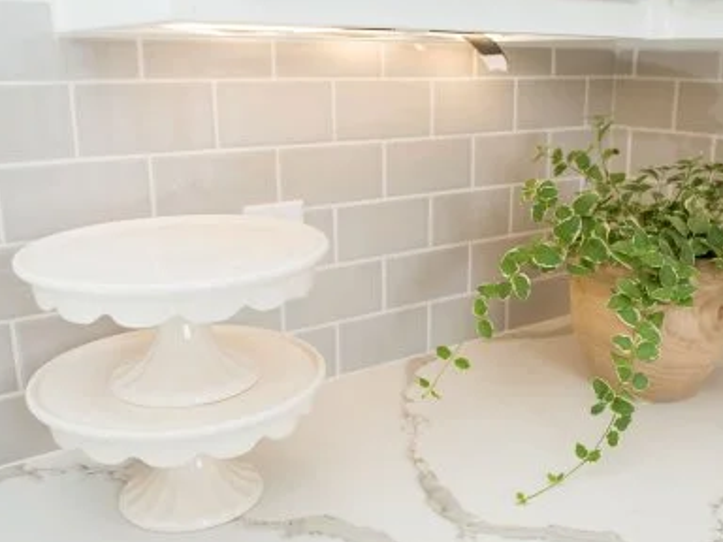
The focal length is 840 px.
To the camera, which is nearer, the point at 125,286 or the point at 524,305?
the point at 125,286

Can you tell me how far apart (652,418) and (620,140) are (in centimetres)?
53

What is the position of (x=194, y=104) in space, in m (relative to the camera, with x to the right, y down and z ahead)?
(-0.18, -0.18, 0.95)

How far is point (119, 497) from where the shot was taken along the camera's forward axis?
2.75 feet

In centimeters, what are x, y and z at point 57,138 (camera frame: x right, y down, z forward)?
(-30, -13, 87)

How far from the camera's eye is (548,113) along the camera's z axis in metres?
1.25

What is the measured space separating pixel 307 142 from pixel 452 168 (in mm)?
233

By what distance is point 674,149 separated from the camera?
1249 millimetres

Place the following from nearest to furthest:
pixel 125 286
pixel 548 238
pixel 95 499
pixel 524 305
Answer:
pixel 125 286, pixel 95 499, pixel 548 238, pixel 524 305

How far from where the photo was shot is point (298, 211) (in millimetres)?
1035

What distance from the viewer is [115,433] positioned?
0.70m

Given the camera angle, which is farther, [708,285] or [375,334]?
[375,334]

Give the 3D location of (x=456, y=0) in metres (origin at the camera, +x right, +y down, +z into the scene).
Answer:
(0.08, -0.24, 0.73)

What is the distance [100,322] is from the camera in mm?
944

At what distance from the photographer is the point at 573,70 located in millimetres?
1257

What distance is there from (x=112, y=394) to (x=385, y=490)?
0.91 ft

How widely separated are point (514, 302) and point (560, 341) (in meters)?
0.10

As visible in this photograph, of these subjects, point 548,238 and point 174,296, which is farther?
point 548,238

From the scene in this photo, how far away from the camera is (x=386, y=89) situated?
1080mm

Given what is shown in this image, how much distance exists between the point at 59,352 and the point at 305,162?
0.35 m

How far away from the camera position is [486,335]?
3.08 feet

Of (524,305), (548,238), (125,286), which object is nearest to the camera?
(125,286)

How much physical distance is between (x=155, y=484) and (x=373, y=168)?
19.0 inches
